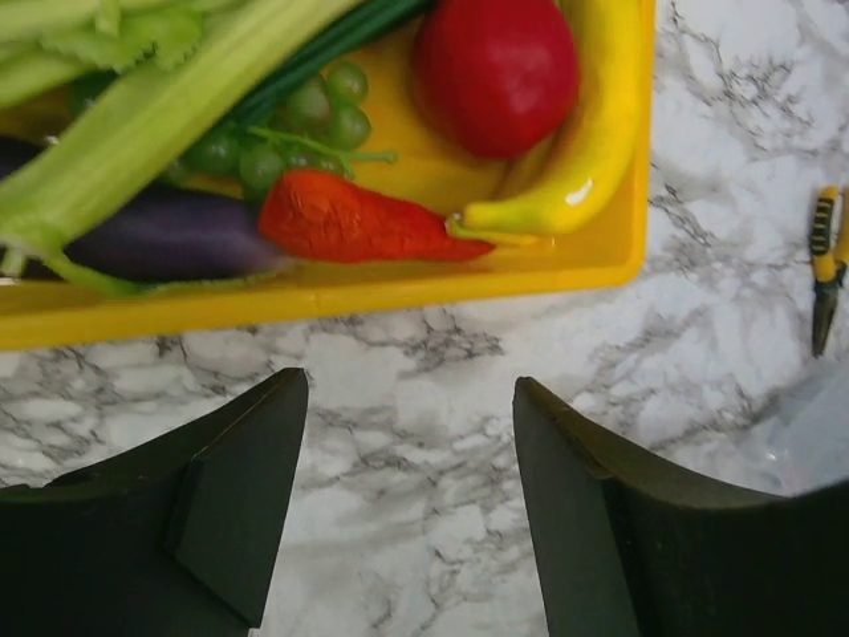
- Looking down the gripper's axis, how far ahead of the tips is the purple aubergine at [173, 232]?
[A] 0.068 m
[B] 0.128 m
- [A]
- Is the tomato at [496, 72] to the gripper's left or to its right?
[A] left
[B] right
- [B]
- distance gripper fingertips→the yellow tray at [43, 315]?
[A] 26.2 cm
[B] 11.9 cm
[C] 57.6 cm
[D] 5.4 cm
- [B]
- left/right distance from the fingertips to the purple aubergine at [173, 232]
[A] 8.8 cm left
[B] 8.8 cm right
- [A]
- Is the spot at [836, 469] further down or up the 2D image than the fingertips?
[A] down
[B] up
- [A]
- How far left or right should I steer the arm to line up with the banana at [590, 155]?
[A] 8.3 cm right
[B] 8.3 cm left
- [A]
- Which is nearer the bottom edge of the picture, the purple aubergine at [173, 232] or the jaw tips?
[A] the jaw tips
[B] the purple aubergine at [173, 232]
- [A]
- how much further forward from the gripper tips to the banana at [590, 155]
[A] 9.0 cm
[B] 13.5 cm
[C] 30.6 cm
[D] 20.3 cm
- [B]
